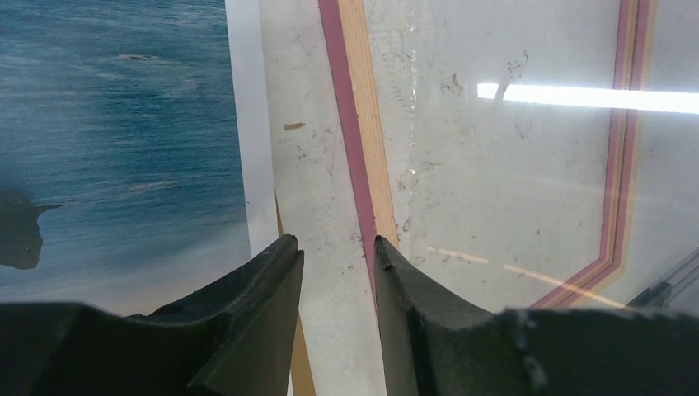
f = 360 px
- Give me the range from the camera to pixel (41, 201). [cm]
- 15.1 centimetres
- What's the z-distance of pixel (221, 267) from the camera (cm)?
- 19.9 centimetres
- i need the depth for pixel (102, 86)
[cm]
- 15.2 centimetres
- distance camera pixel (677, 231)
[cm]
- 53.8 centimetres
- does pixel (58, 44) sit further than 9.6 centimetres away from the lens
- yes
